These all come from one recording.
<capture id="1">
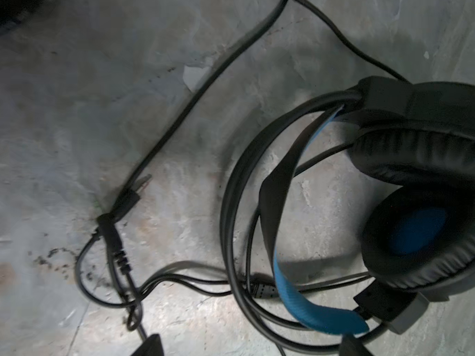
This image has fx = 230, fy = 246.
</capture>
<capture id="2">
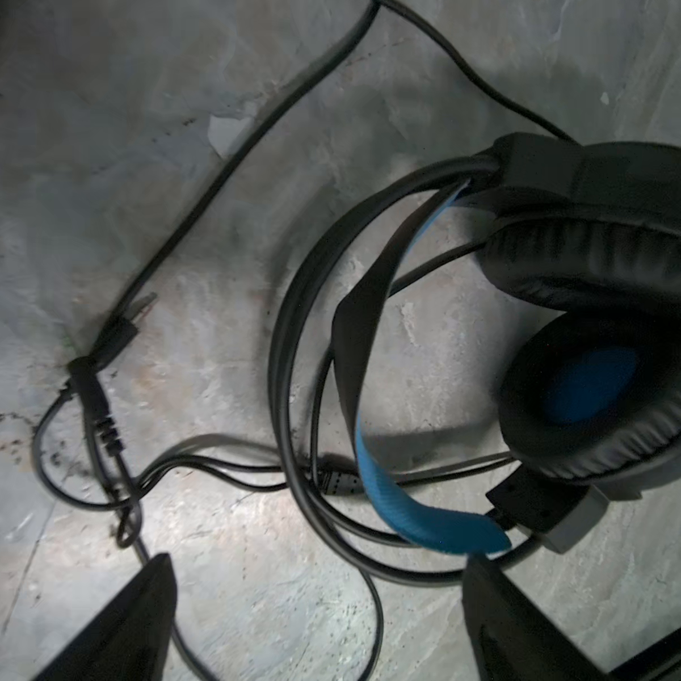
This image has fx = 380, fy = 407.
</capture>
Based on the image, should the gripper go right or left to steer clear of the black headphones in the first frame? left
